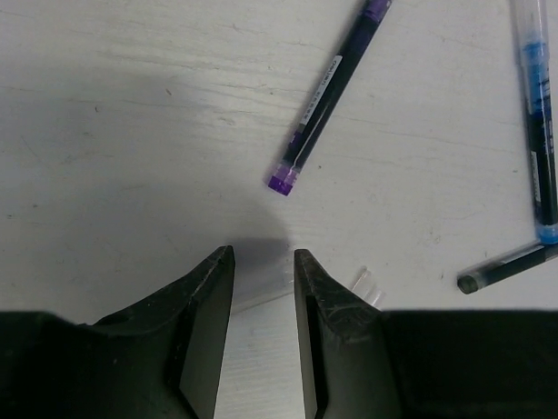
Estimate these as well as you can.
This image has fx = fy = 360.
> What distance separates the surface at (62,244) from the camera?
approx. 13.0 centimeters
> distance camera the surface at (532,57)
approx. 17.0 centimeters
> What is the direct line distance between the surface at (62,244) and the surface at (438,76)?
approx. 17.2 centimeters
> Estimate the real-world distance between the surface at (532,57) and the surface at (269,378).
approx. 19.9 centimeters
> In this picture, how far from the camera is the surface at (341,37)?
approx. 14.4 centimeters
